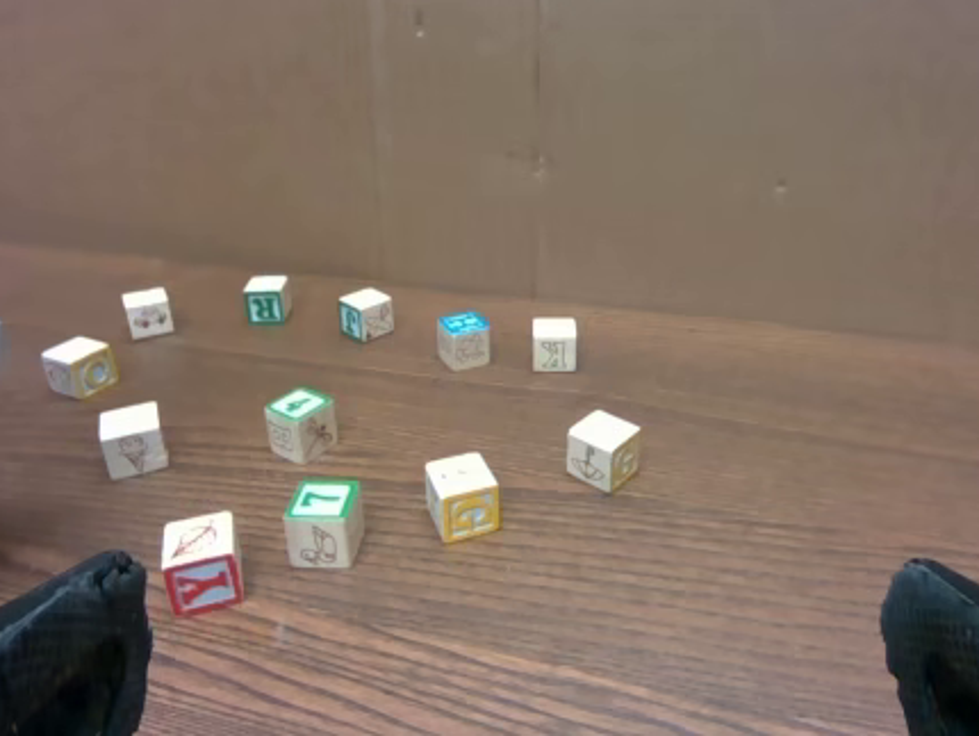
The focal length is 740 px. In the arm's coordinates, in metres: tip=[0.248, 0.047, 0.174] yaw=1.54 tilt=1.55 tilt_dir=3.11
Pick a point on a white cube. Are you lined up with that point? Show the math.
White cube: at (602, 459)
Where the gripper would land if lowered straight down: below the image
Error right in the image ≈ 0.037 m
Error up in the image ≈ 0.259 m
Image right, in the arm's axes = (cos(yaw), sin(yaw)) = (cos(1.54), sin(1.54)) = (0.031, 1.000)
Image up, in the arm's axes = (-sin(yaw), cos(yaw)) = (-1.000, 0.031)
Move = error right × image right + error up × image up = 0.037 × (0.031, 1.000) + 0.259 × (-1.000, 0.031) = (-0.258, 0.045) m
Target = tip + move = (0.248, 0.047) + (-0.258, 0.045) = (-0.010, 0.092) m
Length of the move = √((-0.258)² + 0.045²) = 0.262 m
Lined up (within 0.02 m)? 0.262 ≥ 0.02, so no
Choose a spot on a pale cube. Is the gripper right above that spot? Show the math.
Pale cube: at (324, 511)
Where the gripper would land if lowered straight down: below the image
Error right in the image ≈ -0.097 m
Error up in the image ≈ 0.201 m
Image right, in the arm's axes = (cos(yaw), sin(yaw)) = (cos(1.54), sin(1.54)) = (0.031, 1.000)
Image up, in the arm's axes = (-sin(yaw), cos(yaw)) = (-1.000, 0.031)
Move = error right × image right + error up × image up = -0.097 × (0.031, 1.000) + 0.201 × (-1.000, 0.031) = (-0.204, -0.091) m
Target = tip + move = (0.248, 0.047) + (-0.204, -0.091) = (0.044, -0.044) m
Length of the move = √((-0.204)² + (-0.091)²) = 0.223 m
Lined up (within 0.02 m)? 0.223 ≥ 0.02, so no
